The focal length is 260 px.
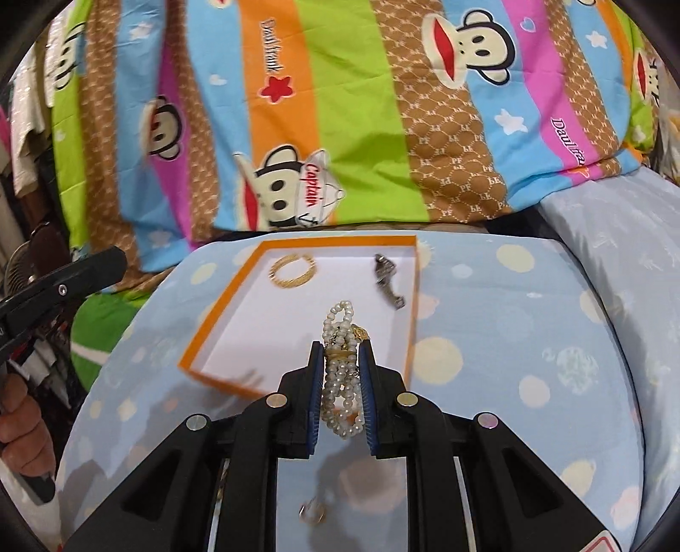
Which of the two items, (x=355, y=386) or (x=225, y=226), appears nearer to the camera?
(x=355, y=386)

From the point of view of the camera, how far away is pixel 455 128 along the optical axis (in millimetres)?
348

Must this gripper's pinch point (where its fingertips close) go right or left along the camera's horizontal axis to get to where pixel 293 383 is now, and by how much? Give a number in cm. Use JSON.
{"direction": "left", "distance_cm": 1.9}

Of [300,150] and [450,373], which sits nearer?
[450,373]

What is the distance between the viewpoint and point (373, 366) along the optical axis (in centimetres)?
9.7

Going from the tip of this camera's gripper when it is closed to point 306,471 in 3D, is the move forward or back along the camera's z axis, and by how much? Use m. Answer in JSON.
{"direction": "forward", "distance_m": 0.026}

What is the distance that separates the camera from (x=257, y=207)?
1.525 ft

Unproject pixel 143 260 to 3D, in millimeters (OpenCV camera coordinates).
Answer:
(-494, -63, 519)

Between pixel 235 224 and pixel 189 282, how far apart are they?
0.537ft

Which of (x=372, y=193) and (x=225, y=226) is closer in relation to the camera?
(x=372, y=193)

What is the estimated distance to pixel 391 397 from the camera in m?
0.081

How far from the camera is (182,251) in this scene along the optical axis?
56.8 centimetres

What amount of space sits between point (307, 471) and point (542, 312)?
25.1 centimetres

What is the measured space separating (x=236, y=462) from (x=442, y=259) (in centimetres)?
28.8

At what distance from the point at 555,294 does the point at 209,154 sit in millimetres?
665

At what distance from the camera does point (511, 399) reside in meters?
0.157

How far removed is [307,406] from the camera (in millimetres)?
78

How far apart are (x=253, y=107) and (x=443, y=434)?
544 millimetres

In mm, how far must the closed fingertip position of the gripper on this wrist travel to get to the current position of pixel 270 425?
66

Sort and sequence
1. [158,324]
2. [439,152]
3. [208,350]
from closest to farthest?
[208,350]
[158,324]
[439,152]

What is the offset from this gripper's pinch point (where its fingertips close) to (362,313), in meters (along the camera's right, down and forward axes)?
(0.020, -0.009, 0.129)

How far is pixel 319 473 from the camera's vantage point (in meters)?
0.153

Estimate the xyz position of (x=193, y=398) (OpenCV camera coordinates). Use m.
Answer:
(-0.150, 0.114, 0.219)

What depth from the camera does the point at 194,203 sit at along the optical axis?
528 millimetres

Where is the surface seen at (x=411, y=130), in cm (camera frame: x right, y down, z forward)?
(11.3, -25.1, 36.3)

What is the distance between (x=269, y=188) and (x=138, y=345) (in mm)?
341

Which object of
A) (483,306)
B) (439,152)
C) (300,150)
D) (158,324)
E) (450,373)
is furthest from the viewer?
(300,150)
